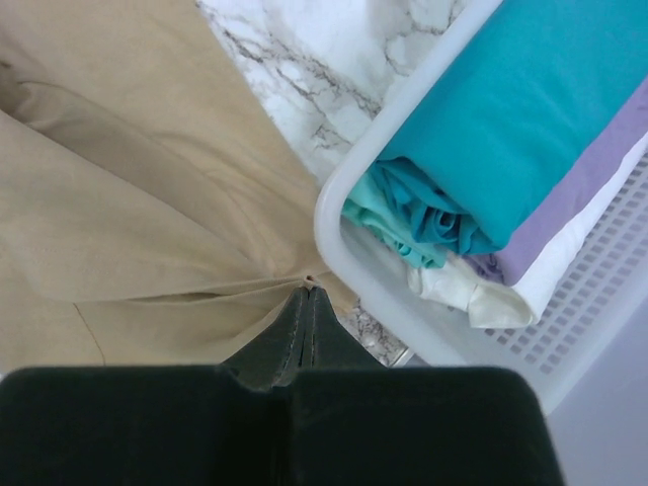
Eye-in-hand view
Tell me the distance from the viewpoint to point [622, 425]. In inches, please.
10.7
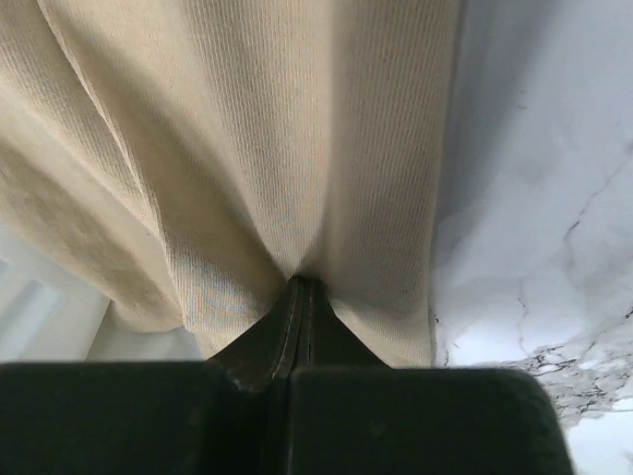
Tell me the distance from the viewpoint to point [305, 363]. In inches, please.
3.0
